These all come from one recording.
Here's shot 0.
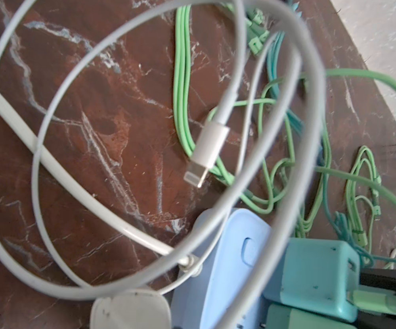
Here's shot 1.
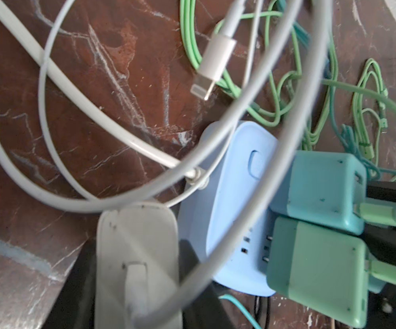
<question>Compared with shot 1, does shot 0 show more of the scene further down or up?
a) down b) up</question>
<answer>b</answer>
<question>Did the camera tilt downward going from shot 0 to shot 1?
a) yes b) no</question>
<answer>a</answer>
